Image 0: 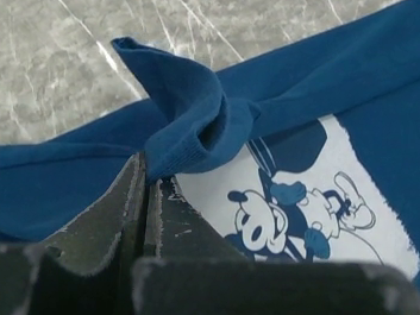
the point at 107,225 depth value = 91 millimetres
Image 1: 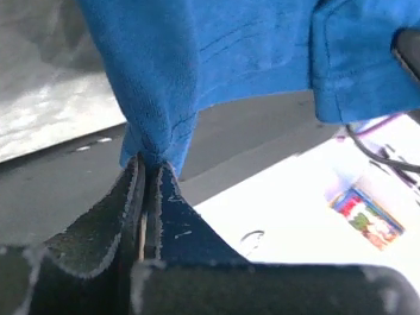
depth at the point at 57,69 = 153 millimetres
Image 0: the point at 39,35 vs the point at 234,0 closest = the point at 39,35
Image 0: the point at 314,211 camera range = 378 millimetres
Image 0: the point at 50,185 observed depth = 310 millimetres
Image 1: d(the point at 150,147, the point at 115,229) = 58 millimetres
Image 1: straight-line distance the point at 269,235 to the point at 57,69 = 579 millimetres
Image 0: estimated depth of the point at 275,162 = 384 millimetres
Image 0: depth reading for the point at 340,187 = 397 millimetres
